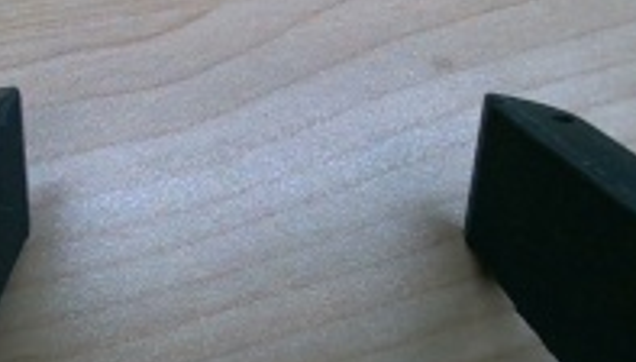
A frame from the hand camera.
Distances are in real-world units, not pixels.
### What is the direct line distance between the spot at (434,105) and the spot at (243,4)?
3.8 cm

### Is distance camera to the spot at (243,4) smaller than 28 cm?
yep

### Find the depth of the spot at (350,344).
10.6 cm

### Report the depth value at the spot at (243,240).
10.9 cm

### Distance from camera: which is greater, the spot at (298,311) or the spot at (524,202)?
the spot at (298,311)

